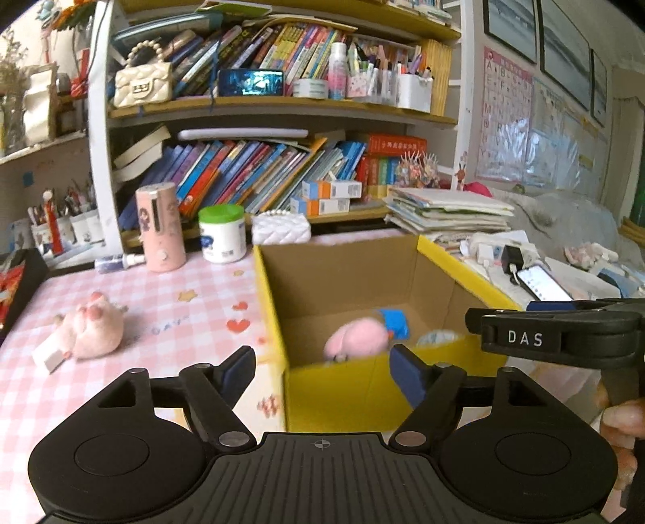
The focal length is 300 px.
Locate the tabletop and estimate the distance from the camera (cm). Return JSON.
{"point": [169, 310], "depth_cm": 43.1}
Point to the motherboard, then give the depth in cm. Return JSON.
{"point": null, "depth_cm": null}
Who's farther from the camera here, the spot at pixel 445,226 or the spot at pixel 298,399? Return JSON.
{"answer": "spot at pixel 445,226"}
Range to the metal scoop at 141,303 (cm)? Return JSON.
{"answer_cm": null}
What's the distance from my viewpoint to the spot at pixel 275,163 (cm)? Return JSON.
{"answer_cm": 70.2}
